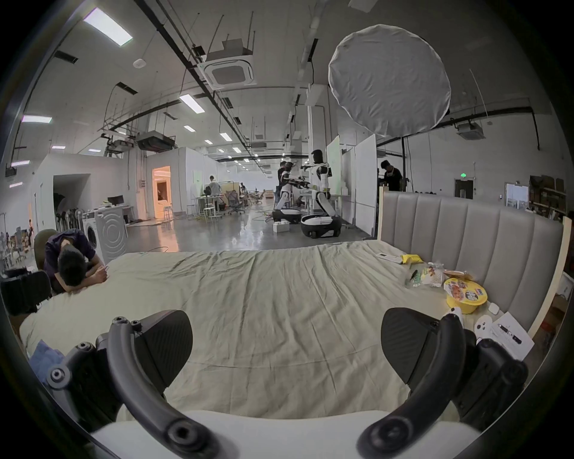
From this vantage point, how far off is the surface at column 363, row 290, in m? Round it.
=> approximately 0.6 meters
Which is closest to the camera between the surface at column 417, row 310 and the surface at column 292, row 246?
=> the surface at column 417, row 310
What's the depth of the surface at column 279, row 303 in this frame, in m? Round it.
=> approximately 0.5 meters
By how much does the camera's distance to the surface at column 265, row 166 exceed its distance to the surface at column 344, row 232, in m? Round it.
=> approximately 3.6 meters
